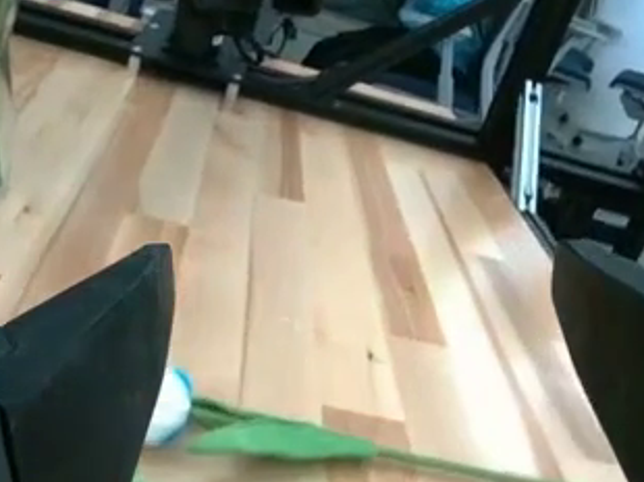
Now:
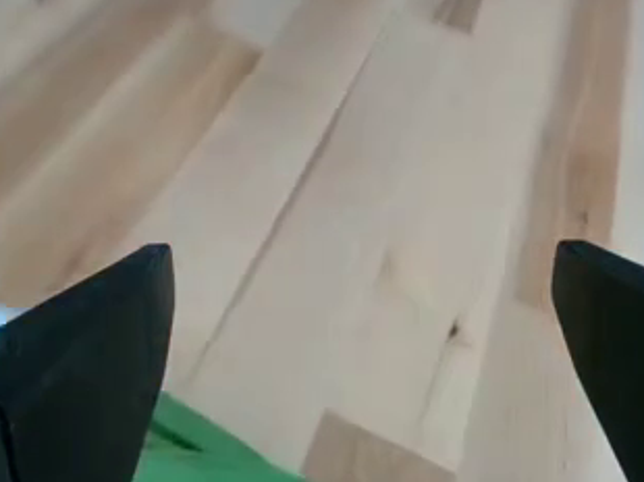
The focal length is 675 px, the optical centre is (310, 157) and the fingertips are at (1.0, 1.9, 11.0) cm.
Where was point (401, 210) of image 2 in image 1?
[312, 302]
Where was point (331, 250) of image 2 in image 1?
[283, 328]
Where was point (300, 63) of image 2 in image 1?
[214, 232]
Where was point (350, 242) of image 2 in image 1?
[293, 323]
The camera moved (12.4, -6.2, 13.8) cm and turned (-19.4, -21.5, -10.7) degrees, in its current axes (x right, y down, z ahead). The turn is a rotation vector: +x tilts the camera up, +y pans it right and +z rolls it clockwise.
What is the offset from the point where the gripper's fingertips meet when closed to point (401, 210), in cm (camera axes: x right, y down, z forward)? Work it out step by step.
In image 1: (312, 302)
Lens distortion: small
Corrected for the turn = (312, 302) rotated by (19.4, 21.5, 10.7) degrees = (570, 94)
Shift in x = 570 - 401 = 169 px
Pixels from centre = 570 - 310 = 260 px
Depth = (focal length * move right - pixels from centre * move ahead) / shift = (675 * 12.4 - 260 * 13.8) / 169 = (8370 - 3588) / 169 = 4782 / 169 = 28.3 cm
Right of the camera = (x - centre x) * depth / focal length = (401 - 310) * 28.3 / 675 = 3.8 cm
Down from the camera = (y - centre y) * depth / focal length = (210 - 157) * 28.3 / 675 = 2.2 cm
Offset = (right, down, depth) - fingertips = (3.8, 2.2, 28.3) - (1.0, 1.9, 11.0) = (2.8, 0.3, 17.3) cm
Between the fingers? no
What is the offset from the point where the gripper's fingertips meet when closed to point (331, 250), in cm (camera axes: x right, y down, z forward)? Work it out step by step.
In image 1: (283, 328)
Lens distortion: small
Corrected for the turn = (283, 328) rotated by (19.4, 21.5, 10.7) degrees = (532, 114)
Shift in x = 532 - 331 = 201 px
Pixels from centre = 532 - 310 = 222 px
Depth = (focal length * move right - pixels from centre * move ahead) / shift = (675 * 12.4 - 222 * 13.8) / 201 = (8370 - 3063.6) / 201 = 5306.4 / 201 = 26.4 cm
Right of the camera = (x - centre x) * depth / focal length = (331 - 310) * 26.4 / 675 = 0.8 cm
Down from the camera = (y - centre y) * depth / focal length = (250 - 157) * 26.4 / 675 = 3.6 cm
Offset = (right, down, depth) - fingertips = (0.8, 3.6, 26.4) - (1.0, 1.9, 11.0) = (-0.2, 1.7, 15.4) cm
Between the fingers? no
